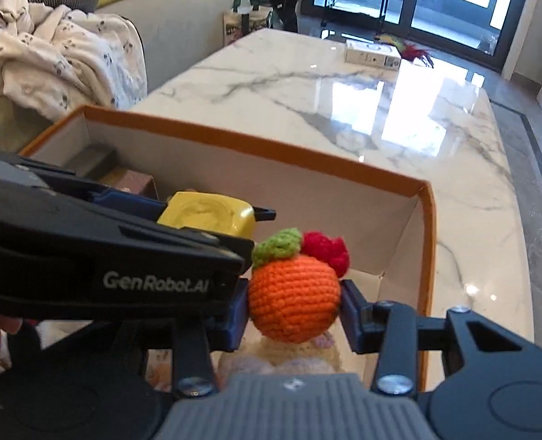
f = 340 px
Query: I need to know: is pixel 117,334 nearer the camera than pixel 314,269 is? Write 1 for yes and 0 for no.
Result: 1
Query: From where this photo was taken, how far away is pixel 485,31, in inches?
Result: 77.0
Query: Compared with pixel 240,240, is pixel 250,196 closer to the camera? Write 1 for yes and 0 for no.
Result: 0
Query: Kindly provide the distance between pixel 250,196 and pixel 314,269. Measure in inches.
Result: 5.8
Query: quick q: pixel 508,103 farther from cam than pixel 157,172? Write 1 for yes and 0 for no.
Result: 1
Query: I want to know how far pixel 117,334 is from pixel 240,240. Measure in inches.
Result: 3.4
